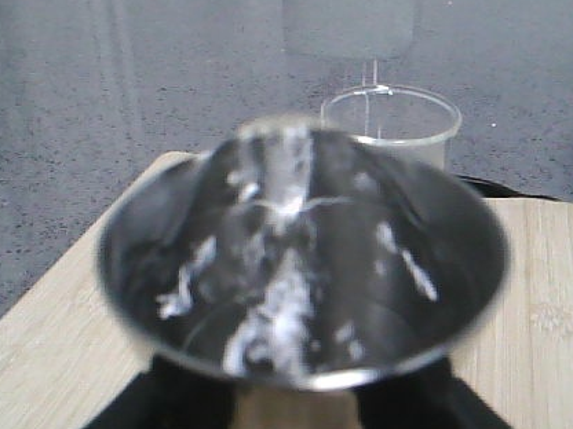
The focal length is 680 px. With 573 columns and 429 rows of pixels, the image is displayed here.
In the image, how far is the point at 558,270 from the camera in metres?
0.260

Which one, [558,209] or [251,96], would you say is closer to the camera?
[558,209]

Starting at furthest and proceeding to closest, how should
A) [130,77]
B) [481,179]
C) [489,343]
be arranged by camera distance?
[130,77], [481,179], [489,343]

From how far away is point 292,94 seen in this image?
0.458 m

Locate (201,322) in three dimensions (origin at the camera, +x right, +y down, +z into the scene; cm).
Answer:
(-1.3, 1.7, 10.8)

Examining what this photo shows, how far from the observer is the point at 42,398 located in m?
0.208

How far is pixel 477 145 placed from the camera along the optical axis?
1.285 feet

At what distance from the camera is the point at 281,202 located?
0.381 ft

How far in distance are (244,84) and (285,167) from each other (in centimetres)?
36.4

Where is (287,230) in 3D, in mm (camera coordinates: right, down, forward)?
(0, 3, 114)

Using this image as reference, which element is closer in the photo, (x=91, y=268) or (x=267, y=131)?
(x=267, y=131)

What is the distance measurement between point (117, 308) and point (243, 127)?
31.6 centimetres

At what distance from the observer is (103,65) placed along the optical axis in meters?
0.504

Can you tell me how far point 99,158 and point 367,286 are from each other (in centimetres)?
29.6

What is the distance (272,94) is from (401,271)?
1.175ft

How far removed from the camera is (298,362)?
0.336 feet

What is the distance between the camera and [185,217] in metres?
0.113

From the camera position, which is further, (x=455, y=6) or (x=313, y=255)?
(x=455, y=6)

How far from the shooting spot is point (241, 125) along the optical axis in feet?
1.362

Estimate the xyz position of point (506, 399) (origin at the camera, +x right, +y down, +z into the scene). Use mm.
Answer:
(67, 56, 206)

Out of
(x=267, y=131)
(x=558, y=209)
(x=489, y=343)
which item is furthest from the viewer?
(x=558, y=209)

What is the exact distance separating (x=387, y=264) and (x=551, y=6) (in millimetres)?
609

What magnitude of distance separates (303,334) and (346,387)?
0.100 ft
